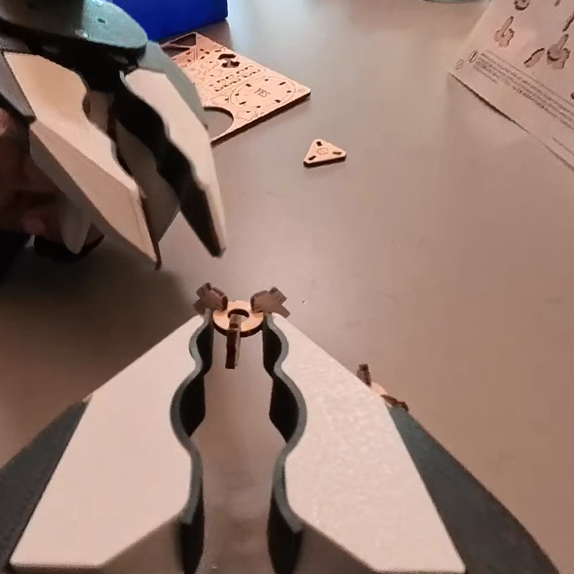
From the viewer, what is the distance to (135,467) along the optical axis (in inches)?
2.85

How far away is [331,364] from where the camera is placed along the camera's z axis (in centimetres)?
10.7

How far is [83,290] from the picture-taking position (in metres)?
0.26

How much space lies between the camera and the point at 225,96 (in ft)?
1.31

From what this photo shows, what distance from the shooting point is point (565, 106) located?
1.056 ft

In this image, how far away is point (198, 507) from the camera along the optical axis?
0.07 m

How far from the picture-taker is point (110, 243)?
0.939 ft

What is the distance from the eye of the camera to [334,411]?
9.1cm

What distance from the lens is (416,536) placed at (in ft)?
0.21

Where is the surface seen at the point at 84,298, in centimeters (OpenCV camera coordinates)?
(-12.1, 0.9, 25.3)

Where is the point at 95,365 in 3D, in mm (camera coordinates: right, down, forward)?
(-101, 42, 220)

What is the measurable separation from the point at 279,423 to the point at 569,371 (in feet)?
0.54

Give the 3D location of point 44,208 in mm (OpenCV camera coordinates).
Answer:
(-129, -39, 231)
